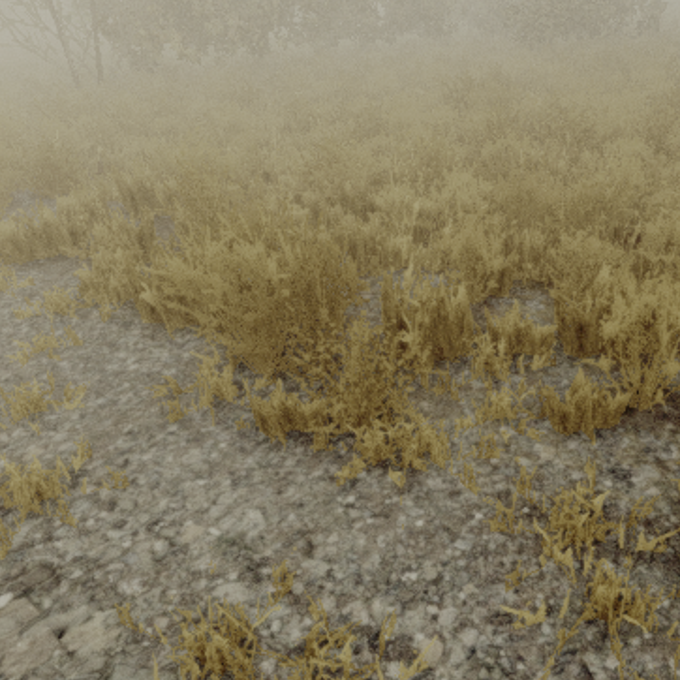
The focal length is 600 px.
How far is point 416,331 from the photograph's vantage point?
2.88 meters

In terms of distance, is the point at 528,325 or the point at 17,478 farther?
the point at 528,325

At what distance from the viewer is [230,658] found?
5.74ft

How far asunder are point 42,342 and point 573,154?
504 centimetres

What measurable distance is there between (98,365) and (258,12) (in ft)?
46.7

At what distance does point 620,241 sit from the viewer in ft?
14.4

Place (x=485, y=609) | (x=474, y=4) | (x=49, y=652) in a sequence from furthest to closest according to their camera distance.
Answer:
(x=474, y=4)
(x=49, y=652)
(x=485, y=609)

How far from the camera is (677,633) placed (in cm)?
164

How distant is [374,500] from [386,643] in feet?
1.97

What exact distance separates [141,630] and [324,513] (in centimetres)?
69

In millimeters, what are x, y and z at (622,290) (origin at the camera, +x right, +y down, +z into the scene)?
(1437, -250, 2845)

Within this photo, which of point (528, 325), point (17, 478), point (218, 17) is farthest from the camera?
point (218, 17)

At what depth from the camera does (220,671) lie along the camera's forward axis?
1745 millimetres

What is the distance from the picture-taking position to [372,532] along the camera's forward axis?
7.15ft

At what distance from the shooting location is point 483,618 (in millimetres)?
1800

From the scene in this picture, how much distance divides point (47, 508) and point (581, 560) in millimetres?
1963

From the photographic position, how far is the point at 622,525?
2.02 metres

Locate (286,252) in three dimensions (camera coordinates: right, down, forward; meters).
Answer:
(-0.22, -0.41, 2.92)

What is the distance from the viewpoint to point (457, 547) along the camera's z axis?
205cm

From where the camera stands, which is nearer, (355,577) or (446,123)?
(355,577)

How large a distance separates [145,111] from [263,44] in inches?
261

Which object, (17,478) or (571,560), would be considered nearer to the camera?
(571,560)

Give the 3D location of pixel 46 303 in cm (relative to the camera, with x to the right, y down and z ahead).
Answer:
(-182, -23, 420)
